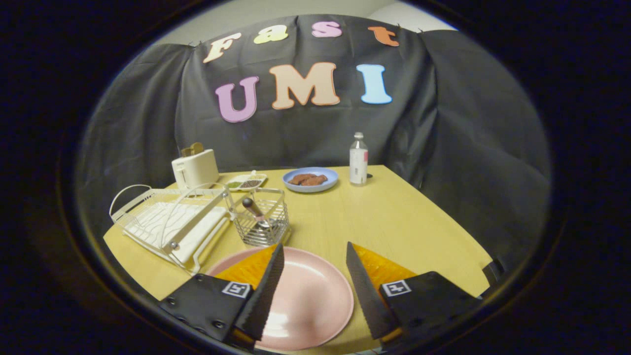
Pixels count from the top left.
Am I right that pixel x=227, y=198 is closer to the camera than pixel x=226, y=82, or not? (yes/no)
Yes
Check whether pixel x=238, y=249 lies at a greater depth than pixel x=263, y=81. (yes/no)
No
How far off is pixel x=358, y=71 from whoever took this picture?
614 mm
